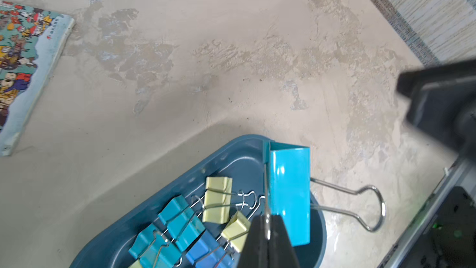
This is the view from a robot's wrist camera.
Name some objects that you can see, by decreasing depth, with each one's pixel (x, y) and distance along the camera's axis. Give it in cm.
yellow binder clip: [217, 199]; 27.1 cm
yellow binder clip: [236, 231]; 27.0 cm
blue binder clip: [181, 222]; 25.1 cm

